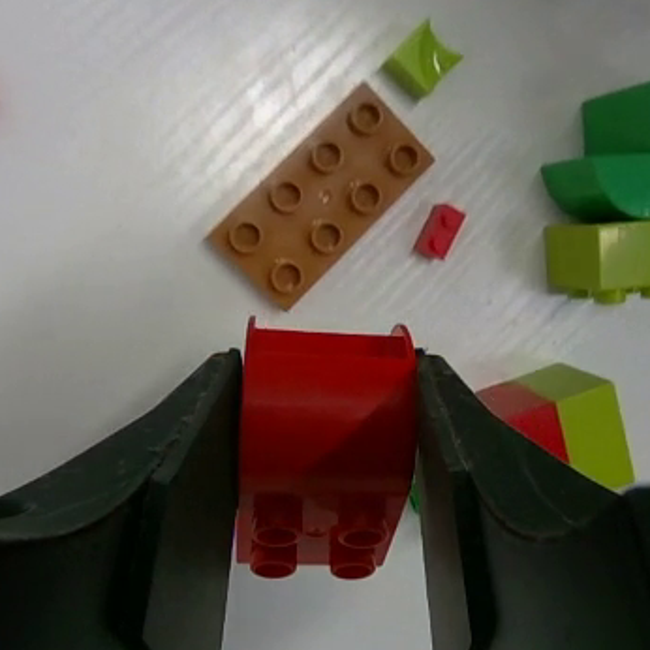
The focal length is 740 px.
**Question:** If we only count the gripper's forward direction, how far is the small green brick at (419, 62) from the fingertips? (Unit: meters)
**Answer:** 0.105 meters.

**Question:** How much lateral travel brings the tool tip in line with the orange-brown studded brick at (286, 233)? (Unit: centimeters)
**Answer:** Left 1.4 centimeters.

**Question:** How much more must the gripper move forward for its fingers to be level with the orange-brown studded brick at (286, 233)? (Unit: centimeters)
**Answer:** 6.4 centimeters.

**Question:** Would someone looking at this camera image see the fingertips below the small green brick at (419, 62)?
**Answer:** Yes.

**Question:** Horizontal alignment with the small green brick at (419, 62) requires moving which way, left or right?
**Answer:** Right.

